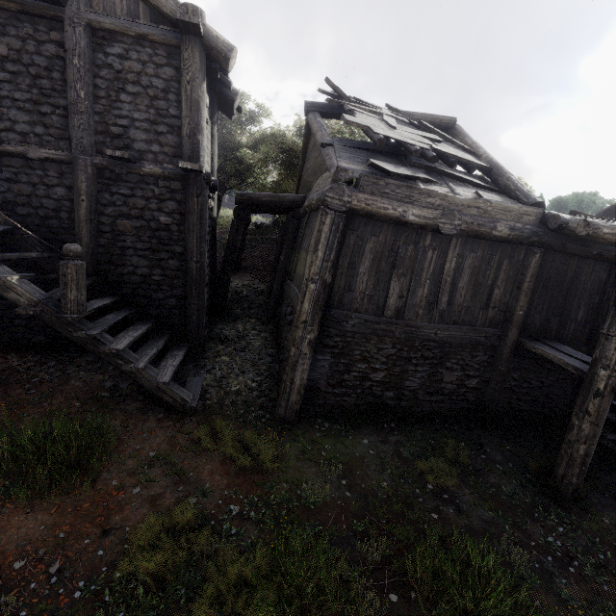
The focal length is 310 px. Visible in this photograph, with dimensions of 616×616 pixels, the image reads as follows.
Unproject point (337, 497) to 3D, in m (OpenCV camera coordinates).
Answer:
(0.49, 3.18, 5.18)

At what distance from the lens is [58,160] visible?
705 centimetres

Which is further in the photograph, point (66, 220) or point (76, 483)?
point (66, 220)

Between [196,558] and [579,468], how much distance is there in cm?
663

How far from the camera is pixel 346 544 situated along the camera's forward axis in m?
4.39

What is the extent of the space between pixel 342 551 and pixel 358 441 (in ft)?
8.40

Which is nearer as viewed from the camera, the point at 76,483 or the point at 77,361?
the point at 76,483

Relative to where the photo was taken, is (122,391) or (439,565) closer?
(439,565)

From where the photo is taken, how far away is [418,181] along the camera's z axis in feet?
22.7

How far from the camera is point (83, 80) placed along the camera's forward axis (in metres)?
6.78

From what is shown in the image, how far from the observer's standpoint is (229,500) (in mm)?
4824

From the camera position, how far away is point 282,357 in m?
7.94

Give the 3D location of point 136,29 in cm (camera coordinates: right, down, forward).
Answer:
(-379, -615, 680)

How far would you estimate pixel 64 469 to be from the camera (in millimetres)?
4719

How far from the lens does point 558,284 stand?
7418 millimetres

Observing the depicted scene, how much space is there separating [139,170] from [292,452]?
7.26 meters

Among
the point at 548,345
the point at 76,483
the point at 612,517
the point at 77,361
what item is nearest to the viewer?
the point at 76,483

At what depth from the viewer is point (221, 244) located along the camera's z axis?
18.9 m

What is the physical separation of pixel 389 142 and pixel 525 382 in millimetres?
7339

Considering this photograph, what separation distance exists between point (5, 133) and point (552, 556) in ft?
43.0

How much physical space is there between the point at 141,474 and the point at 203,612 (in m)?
2.44

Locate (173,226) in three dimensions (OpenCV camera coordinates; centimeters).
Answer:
(-341, -207, 783)

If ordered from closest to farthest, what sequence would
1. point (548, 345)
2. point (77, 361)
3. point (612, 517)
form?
point (612, 517)
point (548, 345)
point (77, 361)
